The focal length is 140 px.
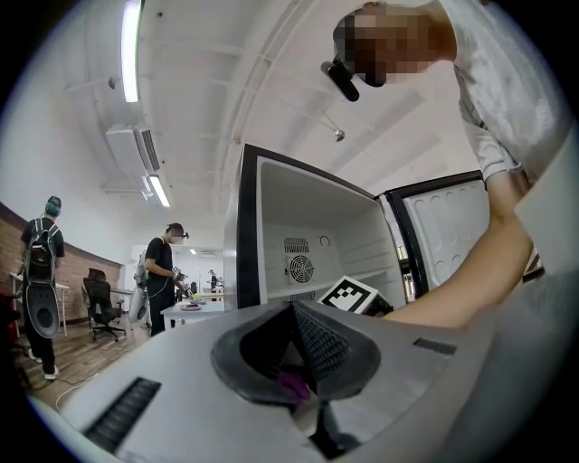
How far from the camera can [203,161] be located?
2.638 meters

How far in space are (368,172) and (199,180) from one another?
15.462 feet

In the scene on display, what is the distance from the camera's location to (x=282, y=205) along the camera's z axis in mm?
328

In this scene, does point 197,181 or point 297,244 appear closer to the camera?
point 297,244

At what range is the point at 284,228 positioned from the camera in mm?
428

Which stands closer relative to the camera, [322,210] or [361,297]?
[361,297]

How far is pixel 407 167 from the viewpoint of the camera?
3.144 m

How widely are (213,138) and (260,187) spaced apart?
3.097 metres

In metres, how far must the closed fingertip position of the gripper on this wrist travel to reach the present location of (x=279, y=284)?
0.266

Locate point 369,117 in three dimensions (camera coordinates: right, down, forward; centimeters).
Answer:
(160.3, -232.8, 207.2)

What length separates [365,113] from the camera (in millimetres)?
2013

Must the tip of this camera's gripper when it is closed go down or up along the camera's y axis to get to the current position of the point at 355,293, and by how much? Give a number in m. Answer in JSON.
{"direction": "down", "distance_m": 0.031}

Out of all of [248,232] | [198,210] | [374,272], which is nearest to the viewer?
[248,232]

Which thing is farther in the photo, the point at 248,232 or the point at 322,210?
the point at 322,210

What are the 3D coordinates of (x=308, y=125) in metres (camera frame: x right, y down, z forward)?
(0.357, -2.100, 2.299)

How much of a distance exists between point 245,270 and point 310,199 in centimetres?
24.0

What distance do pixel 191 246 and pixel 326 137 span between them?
523.7cm

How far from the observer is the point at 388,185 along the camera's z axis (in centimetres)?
354.7

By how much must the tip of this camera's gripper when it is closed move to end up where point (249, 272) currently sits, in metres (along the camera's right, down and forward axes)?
(-0.050, -0.011, 0.022)

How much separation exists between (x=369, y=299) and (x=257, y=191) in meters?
0.199

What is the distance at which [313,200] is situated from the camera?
32.3cm

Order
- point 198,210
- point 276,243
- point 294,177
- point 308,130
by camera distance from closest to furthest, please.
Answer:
point 294,177, point 276,243, point 308,130, point 198,210

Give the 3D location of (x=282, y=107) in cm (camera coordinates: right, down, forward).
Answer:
(-14.4, -217.9, 191.0)

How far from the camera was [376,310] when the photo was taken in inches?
6.44

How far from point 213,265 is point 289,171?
17.499 ft

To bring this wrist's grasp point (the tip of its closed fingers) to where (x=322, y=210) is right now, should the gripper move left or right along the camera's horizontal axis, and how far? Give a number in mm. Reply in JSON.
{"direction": "right", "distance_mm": 81}

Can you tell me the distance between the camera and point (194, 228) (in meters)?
4.334
